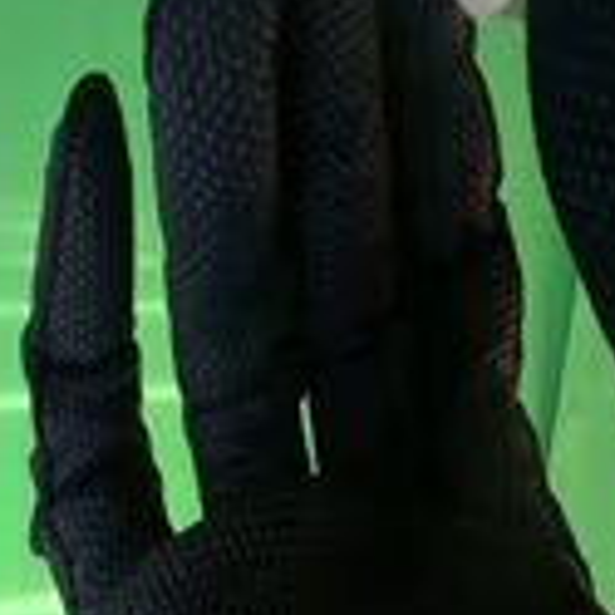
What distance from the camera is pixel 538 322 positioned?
38.87 inches

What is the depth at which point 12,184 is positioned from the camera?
69.5 cm

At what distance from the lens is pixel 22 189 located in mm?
697

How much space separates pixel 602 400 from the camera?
1042 millimetres

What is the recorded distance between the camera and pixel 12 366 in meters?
0.718

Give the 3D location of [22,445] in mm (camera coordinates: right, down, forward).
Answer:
(-381, 104, 733)

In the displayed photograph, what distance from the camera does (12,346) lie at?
715 mm

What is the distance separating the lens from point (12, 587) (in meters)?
0.750

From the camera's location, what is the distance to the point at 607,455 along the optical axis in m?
1.064

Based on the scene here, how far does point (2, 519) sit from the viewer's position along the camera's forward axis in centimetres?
73.7
